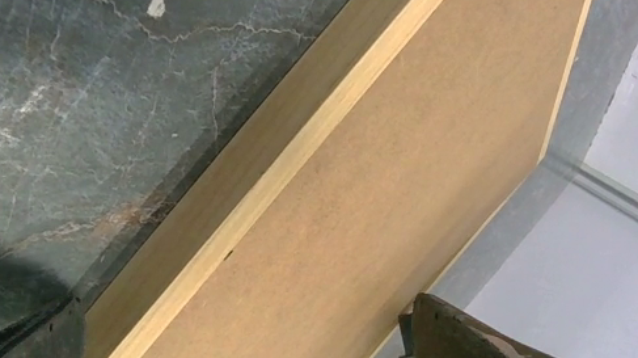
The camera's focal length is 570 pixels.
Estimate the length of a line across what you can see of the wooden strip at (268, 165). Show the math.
Physical size: about 2.1 cm
Edges: (235, 137), (287, 181)
Size in pixels = sqrt((287 - 235)^2 + (181 - 137)^2) = 68 px
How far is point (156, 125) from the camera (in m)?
0.13
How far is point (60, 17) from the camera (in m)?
0.10
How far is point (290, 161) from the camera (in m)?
0.16
